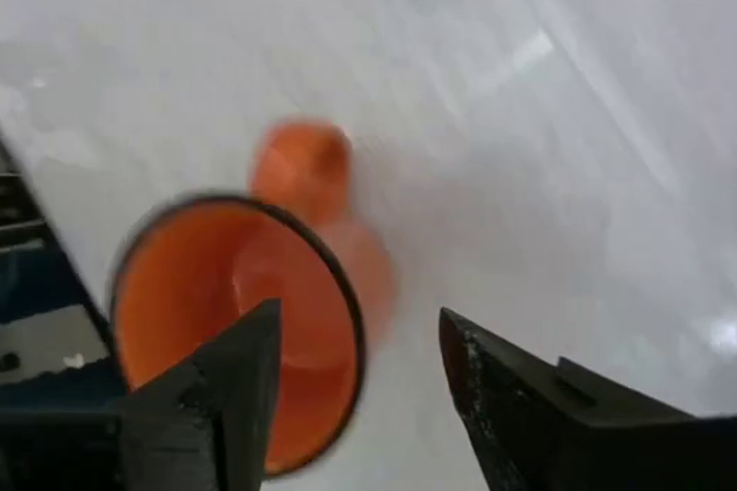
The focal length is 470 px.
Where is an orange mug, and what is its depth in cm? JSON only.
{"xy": [232, 249], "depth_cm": 24.5}
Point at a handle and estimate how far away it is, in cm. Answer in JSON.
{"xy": [302, 173], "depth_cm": 17.7}
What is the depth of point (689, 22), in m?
0.186
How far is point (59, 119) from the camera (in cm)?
32.4
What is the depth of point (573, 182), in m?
0.209
